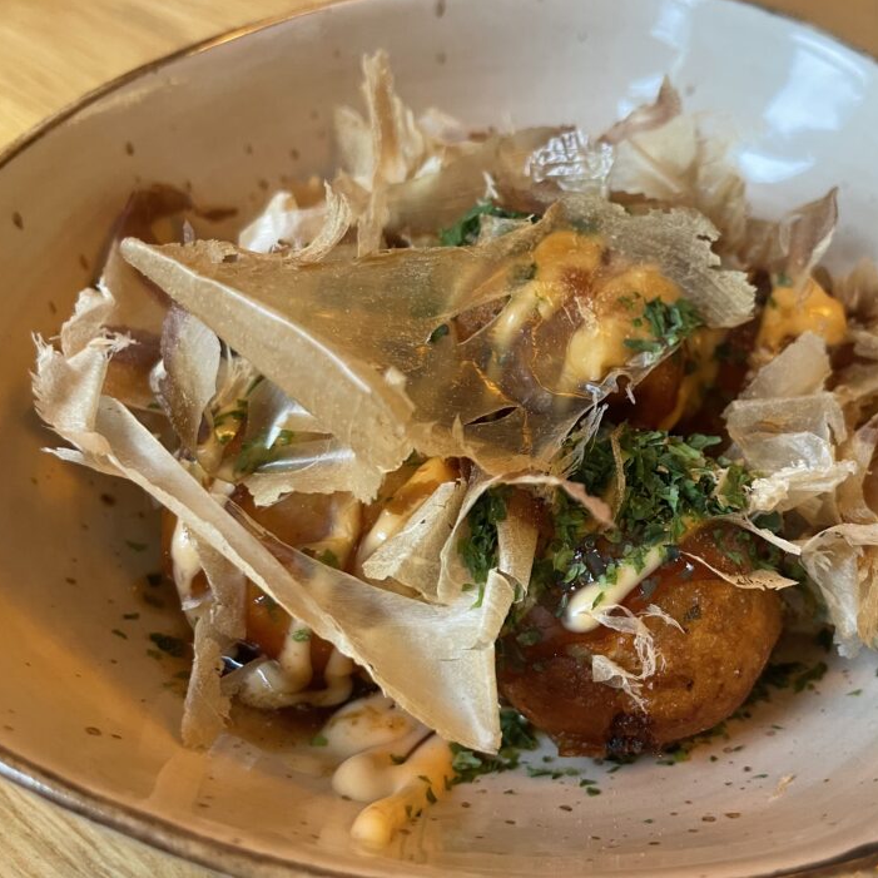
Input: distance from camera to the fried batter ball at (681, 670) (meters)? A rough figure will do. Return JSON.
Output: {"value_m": 0.18}
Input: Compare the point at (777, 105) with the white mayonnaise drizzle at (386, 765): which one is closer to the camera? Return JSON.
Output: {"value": "white mayonnaise drizzle at (386, 765)"}
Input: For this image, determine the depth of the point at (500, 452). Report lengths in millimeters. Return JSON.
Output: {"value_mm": 181}
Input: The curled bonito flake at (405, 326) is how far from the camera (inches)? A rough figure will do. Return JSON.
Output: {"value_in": 7}
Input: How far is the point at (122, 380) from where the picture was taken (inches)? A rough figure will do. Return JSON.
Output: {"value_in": 8}
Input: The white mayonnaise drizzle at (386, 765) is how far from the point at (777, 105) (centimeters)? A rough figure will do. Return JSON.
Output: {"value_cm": 13}
